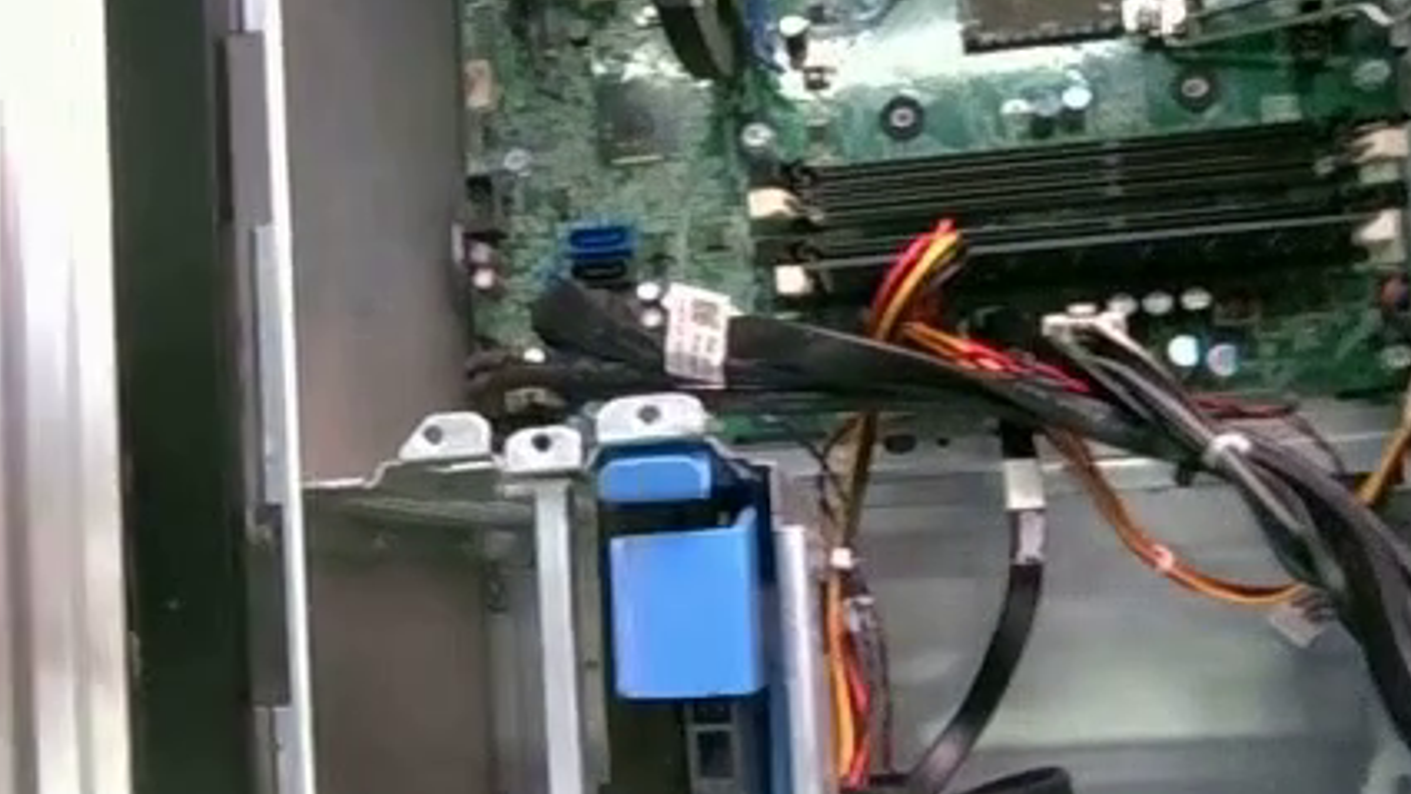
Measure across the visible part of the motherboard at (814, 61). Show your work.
Physical size ≈ 24.6 cm
Edges: (463, 61), (1399, 61)
Size in the image = 1399 − 463 = 936 px
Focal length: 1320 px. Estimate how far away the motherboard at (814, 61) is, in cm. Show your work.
Distance from the camera = focal length × physical size ÷ size in the image = 1320 × 24.6 ÷ 936 = 34.7 cm
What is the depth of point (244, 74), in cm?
21.0
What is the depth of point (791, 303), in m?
0.348
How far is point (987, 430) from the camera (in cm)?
35.2
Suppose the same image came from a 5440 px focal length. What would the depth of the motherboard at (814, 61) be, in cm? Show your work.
Distance from the camera = focal length × physical size ÷ size in the image = 5440 × 24.6 ÷ 936 = 143.0 cm
